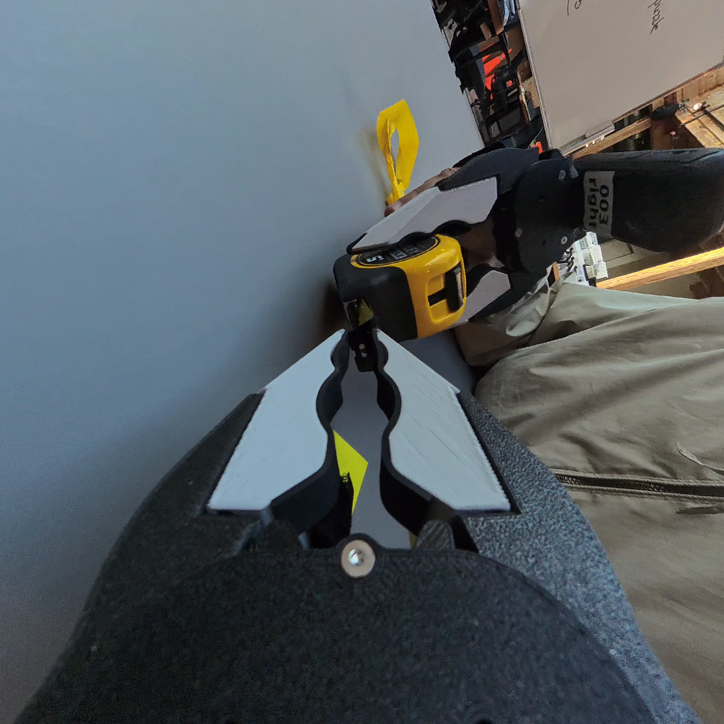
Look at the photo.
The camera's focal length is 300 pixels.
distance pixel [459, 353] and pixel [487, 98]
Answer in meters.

About 6.567 meters apart.

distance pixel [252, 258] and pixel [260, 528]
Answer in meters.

About 0.160 meters apart.

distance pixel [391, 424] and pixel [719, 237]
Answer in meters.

About 6.858 meters apart.

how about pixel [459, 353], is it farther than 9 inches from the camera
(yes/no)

yes

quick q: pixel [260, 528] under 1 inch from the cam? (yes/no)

no

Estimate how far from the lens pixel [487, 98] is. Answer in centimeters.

Pixel [487, 98] sits about 498.8 centimeters away.

